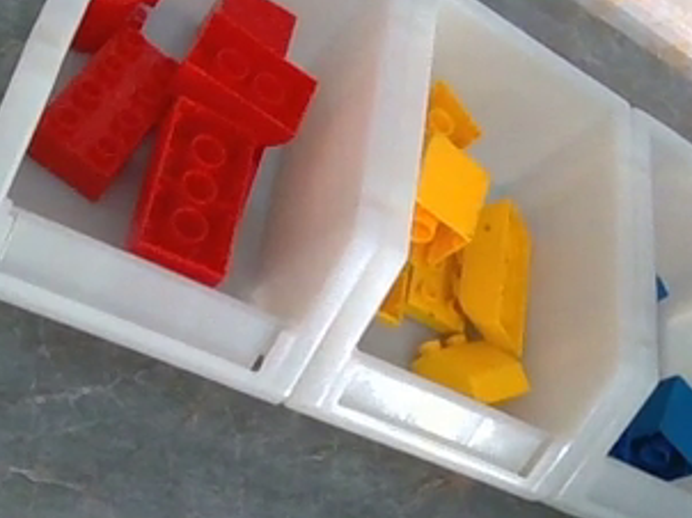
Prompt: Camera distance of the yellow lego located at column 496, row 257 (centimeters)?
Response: 38.3 centimeters.

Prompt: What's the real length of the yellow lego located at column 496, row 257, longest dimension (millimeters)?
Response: 64 millimeters.

